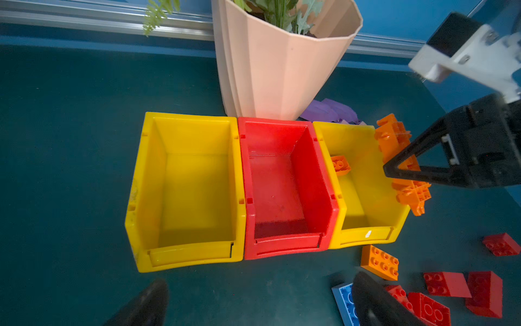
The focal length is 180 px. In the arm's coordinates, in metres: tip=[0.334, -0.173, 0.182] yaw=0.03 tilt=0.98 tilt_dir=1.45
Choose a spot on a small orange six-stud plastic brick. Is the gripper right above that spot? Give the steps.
Small orange six-stud plastic brick: pixel (378, 262)
Spot straight below the gripper: (228, 282)
Offset right in the image ≈ 0.223 m
Offset up in the image ≈ 0.022 m
Image right, in the arm's axes = (cos(yaw), sin(yaw)) = (cos(0.03), sin(0.03)) = (1.000, 0.030)
Image up, in the arm's axes = (-sin(yaw), cos(yaw)) = (-0.030, 1.000)
Move = offset right * image right + offset up * image up = 0.223 * (1.000, 0.030) + 0.022 * (-0.030, 1.000) = (0.222, 0.029) m
Goal = tip + move = (0.334, -0.173) + (0.222, 0.029) = (0.556, -0.144) m
Length of the move = sqrt(0.222^2 + 0.029^2) = 0.224 m
Lined up (within 0.02 m)? 0.224 >= 0.02, so no
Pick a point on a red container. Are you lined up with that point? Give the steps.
Red container: pixel (292, 206)
Spot straight below the gripper: (228, 282)
Offset right in the image ≈ 0.099 m
Offset up in the image ≈ 0.102 m
Image right, in the arm's axes = (cos(yaw), sin(yaw)) = (cos(0.03), sin(0.03)) = (1.000, 0.030)
Image up, in the arm's axes = (-sin(yaw), cos(yaw)) = (-0.030, 1.000)
Move = offset right * image right + offset up * image up = 0.099 * (1.000, 0.030) + 0.102 * (-0.030, 1.000) = (0.096, 0.105) m
Goal = tip + move = (0.334, -0.173) + (0.096, 0.105) = (0.430, -0.068) m
Length of the move = sqrt(0.096^2 + 0.105^2) = 0.142 m
Lined up (within 0.02 m)? 0.142 >= 0.02, so no
